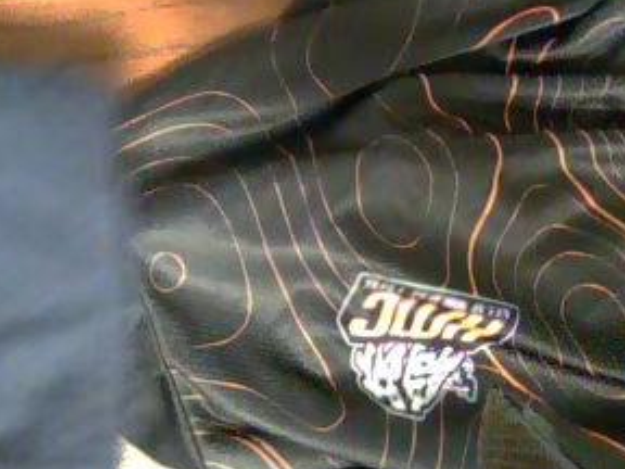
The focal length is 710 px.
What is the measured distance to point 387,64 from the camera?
0.296 meters

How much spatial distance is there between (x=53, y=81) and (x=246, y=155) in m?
0.082

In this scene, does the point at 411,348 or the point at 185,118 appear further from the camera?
the point at 411,348

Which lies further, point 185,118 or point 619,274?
point 619,274

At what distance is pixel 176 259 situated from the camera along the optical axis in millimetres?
278

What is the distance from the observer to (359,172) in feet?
0.971

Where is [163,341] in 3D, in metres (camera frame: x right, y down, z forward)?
(-0.060, 0.042, 0.278)

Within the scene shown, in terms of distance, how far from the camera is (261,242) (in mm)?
286

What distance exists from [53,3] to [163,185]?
8.4cm

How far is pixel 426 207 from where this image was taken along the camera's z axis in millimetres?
304

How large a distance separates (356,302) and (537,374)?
8.0 cm

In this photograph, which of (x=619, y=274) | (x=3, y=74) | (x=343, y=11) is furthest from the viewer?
(x=619, y=274)

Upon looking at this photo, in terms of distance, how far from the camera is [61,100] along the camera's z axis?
264 mm

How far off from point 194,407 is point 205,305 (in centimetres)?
4.1

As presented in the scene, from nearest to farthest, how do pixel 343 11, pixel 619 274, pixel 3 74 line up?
pixel 3 74 < pixel 343 11 < pixel 619 274

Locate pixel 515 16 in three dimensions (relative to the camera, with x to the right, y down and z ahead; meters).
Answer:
(0.086, -0.094, 0.309)

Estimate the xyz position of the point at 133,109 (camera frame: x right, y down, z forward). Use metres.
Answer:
(-0.071, -0.050, 0.271)

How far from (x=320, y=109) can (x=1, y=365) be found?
16.2cm

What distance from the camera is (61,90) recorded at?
0.263 m

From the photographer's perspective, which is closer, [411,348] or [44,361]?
[44,361]

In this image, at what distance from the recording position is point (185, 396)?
11.05 inches

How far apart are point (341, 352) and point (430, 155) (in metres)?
0.090

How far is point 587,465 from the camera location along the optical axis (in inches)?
3.00
